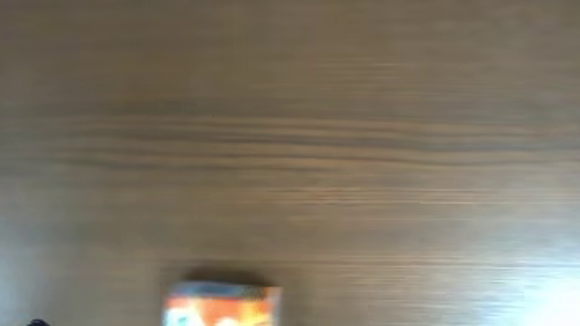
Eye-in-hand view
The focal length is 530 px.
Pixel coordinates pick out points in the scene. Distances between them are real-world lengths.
Say how far point 271,229 is from point 320,70. Roughly is fine.
Measured in 3D, the distance from point 271,229 to point 320,70 is 12 cm.
What's the length of the vector from point 51,56 to point 414,183? Roughly is fine.
Point 414,183 lies at a distance from point 51,56 of about 27 cm.
How far is point 562,167 from where the picture was taken? Roughly is fine.
Point 562,167 lies at roughly 35 cm from the camera.
How far is it from point 43,74 over to point 487,145? Roughly is fine.
distance from point 43,74 to point 487,145 is roughly 32 cm
Find the depth of point 43,74. Roughly is fine.
The picture puts point 43,74 at a depth of 38 cm.
Has point 271,229 got more than 90 cm of space between it and the camera? (yes/no)
no
what depth is point 51,56 at
Roughly is fine.
The z-distance from the camera to point 51,56 is 38 cm.
What depth would a depth sensor at the camera report for point 414,183? Roughly is fine.
From the lens, point 414,183 is about 36 cm away.
